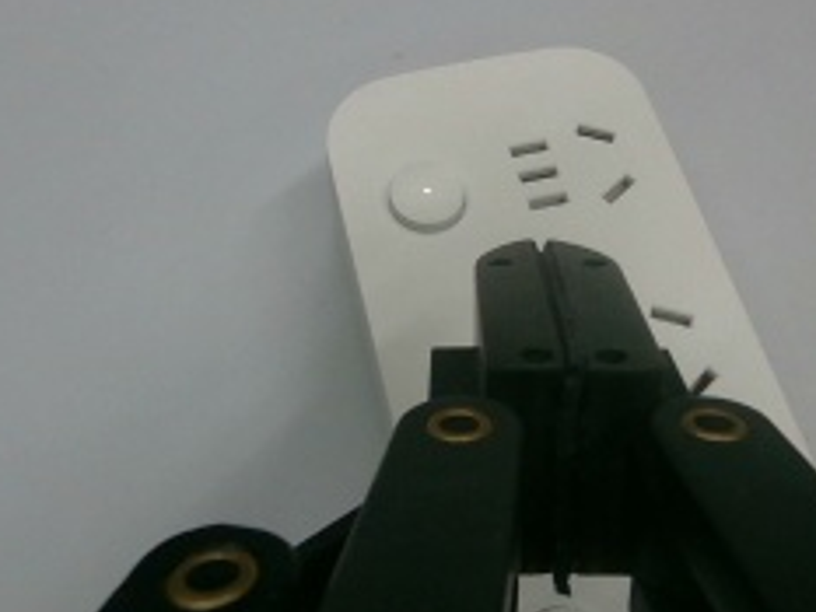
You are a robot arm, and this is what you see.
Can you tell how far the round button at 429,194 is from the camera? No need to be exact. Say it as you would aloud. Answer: Fifteen centimetres.
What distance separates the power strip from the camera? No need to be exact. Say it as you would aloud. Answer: Fifteen centimetres.
